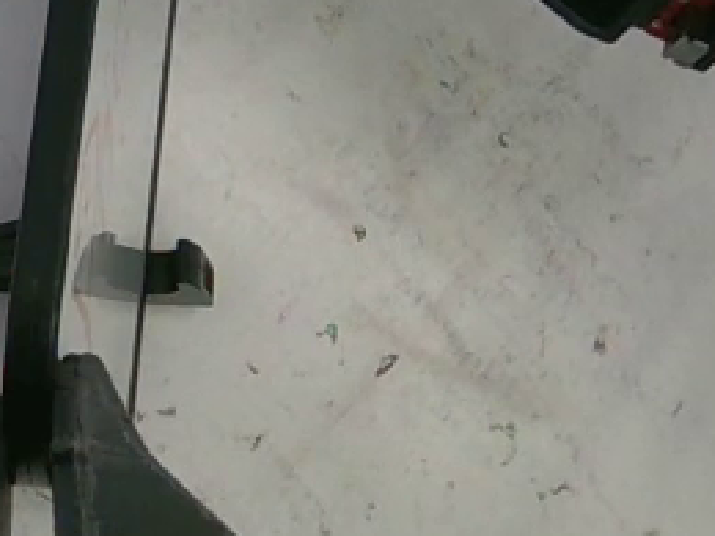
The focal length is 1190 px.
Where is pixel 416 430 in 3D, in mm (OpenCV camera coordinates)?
(17, 53, 411)

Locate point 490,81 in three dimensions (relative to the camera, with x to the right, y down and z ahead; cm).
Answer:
(4.6, -6.9, 46.1)

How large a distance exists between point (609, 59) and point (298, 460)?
8.57 inches

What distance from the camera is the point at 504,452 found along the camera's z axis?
1.413 ft

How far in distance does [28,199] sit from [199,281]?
9.08 inches

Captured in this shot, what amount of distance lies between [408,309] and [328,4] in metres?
0.109

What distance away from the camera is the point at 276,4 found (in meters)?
0.409

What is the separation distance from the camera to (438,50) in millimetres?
448

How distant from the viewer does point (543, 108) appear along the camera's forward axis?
1.553 feet

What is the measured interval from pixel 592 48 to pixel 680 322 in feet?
0.363

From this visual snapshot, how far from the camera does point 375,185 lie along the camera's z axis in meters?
0.420

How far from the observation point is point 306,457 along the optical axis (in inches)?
15.08

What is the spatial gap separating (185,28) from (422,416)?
0.150 metres

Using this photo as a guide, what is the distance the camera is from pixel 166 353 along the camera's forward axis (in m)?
0.360

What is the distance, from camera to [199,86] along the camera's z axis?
385 mm

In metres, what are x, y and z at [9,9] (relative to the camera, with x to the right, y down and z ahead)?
(-0.105, -0.079, 0.349)

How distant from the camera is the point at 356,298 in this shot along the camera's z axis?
406 mm

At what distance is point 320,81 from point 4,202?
12.6 centimetres
